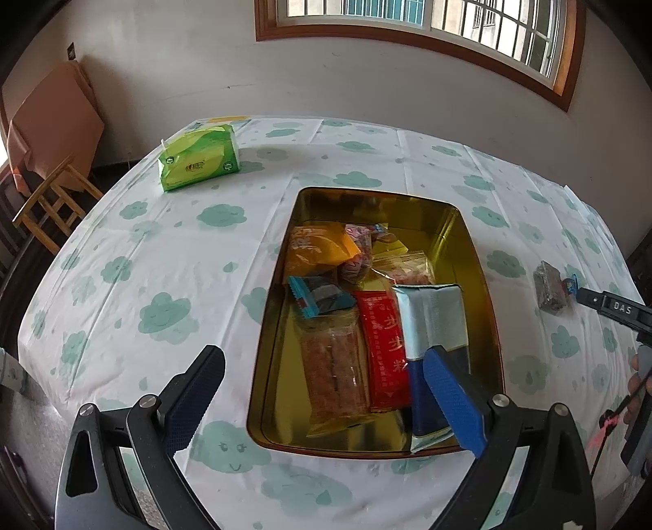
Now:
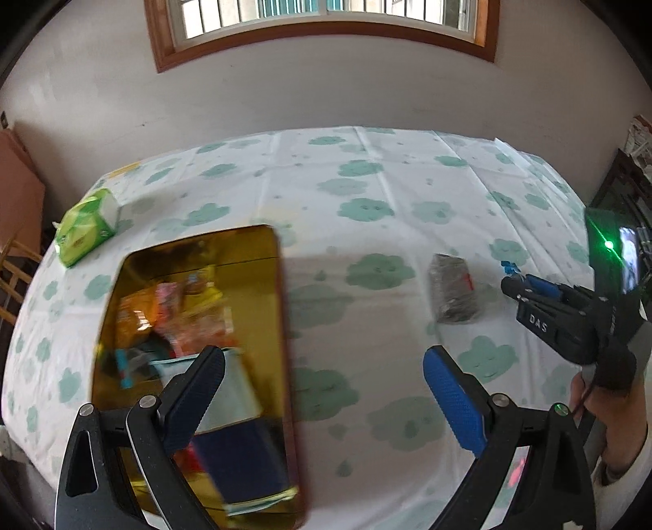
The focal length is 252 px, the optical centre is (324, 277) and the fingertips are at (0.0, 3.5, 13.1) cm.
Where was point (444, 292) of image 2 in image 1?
[550, 287]
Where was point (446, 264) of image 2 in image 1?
[549, 269]
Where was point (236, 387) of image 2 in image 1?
[461, 317]
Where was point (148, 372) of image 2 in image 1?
[335, 304]
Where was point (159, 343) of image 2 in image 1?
[339, 279]
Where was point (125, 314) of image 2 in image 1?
[304, 242]
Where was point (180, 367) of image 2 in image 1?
[427, 292]
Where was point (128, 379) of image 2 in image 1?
[313, 308]
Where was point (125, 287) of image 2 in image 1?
[297, 217]
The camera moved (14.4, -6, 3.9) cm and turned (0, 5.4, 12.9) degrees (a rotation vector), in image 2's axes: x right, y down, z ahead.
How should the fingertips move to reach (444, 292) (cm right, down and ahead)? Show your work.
Match in image 1: (550, 287)
Lens distortion: too large to triangulate
Depth ≈ 19.6 cm
Right of the camera ≈ 10.2 cm
Down from the camera ≈ 1.3 cm
Offset = (right, down, depth) − fingertips = (10.2, 1.3, 19.6) − (0.0, 3.5, 13.1) = (10.2, -2.2, 6.5) cm
Would closing now pinch that exact spot? no
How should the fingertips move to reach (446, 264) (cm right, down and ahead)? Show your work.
Match in image 1: (549, 269)
Lens distortion: too large to triangulate
Depth ≈ 21.1 cm
Right of the camera ≈ 11.2 cm
Down from the camera ≈ -1.2 cm
Offset = (right, down, depth) − fingertips = (11.2, -1.2, 21.1) − (0.0, 3.5, 13.1) = (11.2, -4.7, 8.0) cm
Would closing now pinch that exact spot? no
